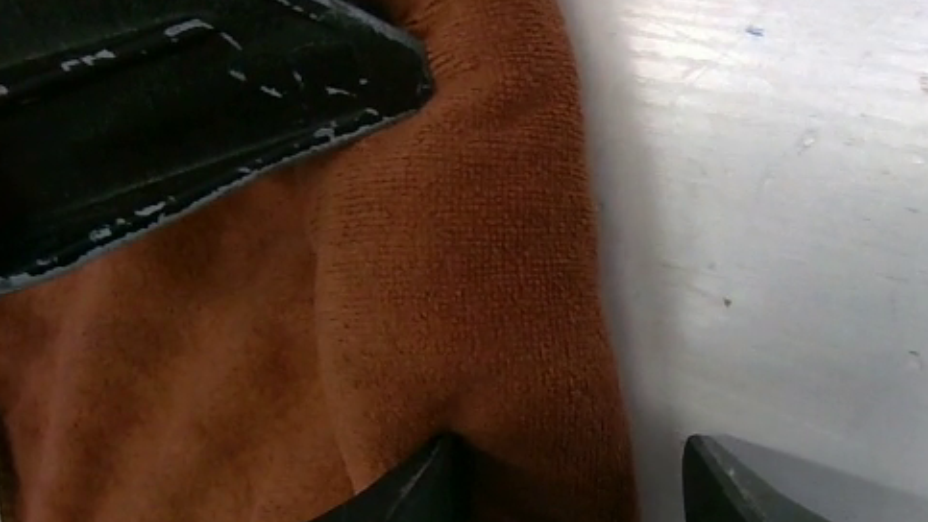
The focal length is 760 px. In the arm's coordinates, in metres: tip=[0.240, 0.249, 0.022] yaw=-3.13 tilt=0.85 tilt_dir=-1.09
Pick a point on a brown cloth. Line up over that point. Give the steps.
Brown cloth: at (198, 390)
Spot straight below the gripper: (571, 453)
Error right in the image ≈ -0.102 m
Error up in the image ≈ 0.006 m
Image right, in the arm's axes = (cos(yaw), sin(yaw)) = (cos(-3.13), sin(-3.13)) = (-1.000, -0.012)
Image up, in the arm's axes = (-sin(yaw), cos(yaw)) = (0.012, -1.000)
Move = error right · image right + error up · image up = -0.102 · (-1.000, -0.012) + 0.006 · (0.012, -1.000) = (0.102, -0.005) m
New position = tip + move = (0.240, 0.249) + (0.102, -0.005) = (0.342, 0.244) m
Length of the move = √(0.102² + (-0.005)²) = 0.102 m
Lined up before the move (within 0.02 m)? 0.102 ≥ 0.02, so no
